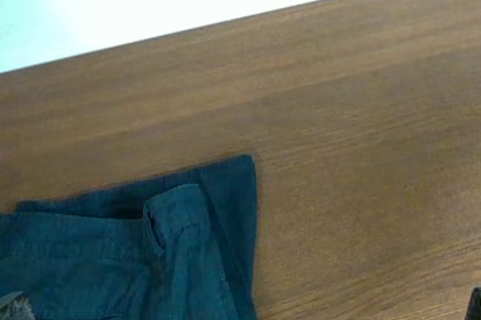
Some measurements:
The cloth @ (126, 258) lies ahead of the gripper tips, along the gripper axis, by 0.249 m.
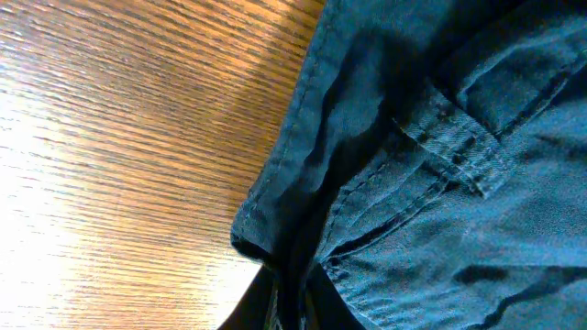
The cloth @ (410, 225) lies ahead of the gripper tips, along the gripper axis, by 0.007 m.
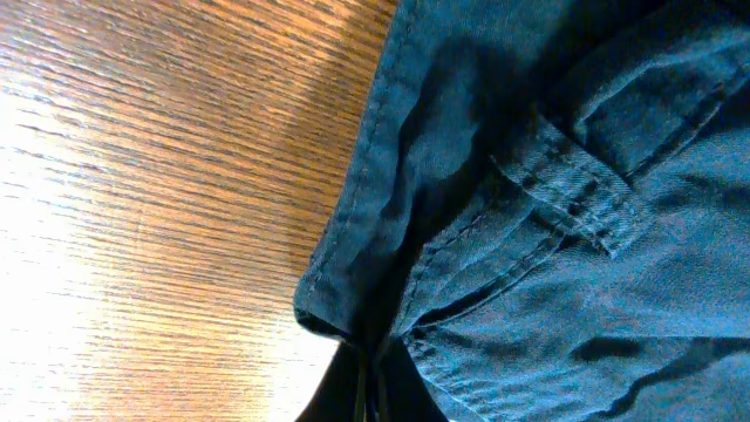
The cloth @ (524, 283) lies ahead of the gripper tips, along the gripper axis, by 0.007 m.
